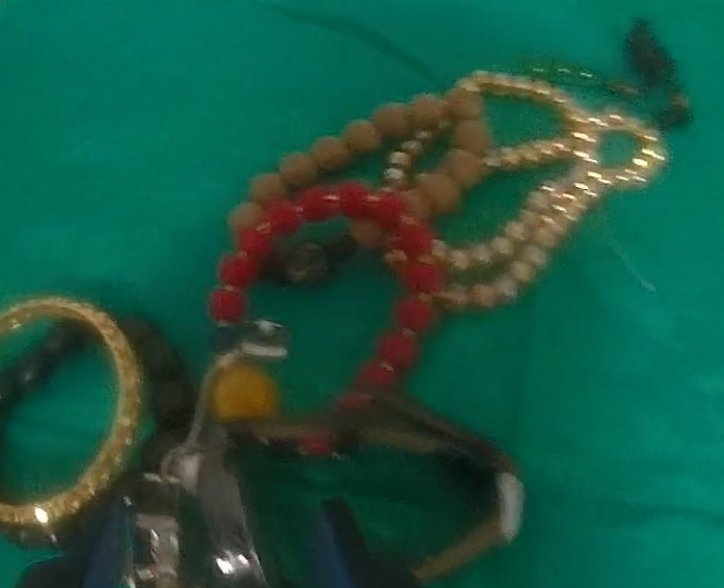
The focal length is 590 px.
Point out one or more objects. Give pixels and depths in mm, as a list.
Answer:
- brown strap watch (475,509): 141 mm

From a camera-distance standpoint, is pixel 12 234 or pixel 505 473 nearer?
pixel 505 473

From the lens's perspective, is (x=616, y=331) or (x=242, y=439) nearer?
(x=242, y=439)

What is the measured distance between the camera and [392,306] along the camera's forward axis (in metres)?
0.167

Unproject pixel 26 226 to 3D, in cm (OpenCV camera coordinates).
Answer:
(-12.0, -2.7, 18.9)

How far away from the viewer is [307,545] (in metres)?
0.139

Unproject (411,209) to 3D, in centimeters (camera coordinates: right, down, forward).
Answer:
(1.4, -2.3, 16.1)

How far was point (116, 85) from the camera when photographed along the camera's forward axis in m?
0.217

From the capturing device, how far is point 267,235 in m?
0.162

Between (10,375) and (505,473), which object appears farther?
(10,375)

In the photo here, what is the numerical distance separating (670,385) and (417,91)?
12.6cm

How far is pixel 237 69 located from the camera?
0.699ft

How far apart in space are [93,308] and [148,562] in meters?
0.075

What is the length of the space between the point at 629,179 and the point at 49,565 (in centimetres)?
19.1

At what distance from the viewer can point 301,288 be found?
0.171 m

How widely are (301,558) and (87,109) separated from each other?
0.612 feet

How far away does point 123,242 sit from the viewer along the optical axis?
18.2 centimetres

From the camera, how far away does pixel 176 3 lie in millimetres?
238
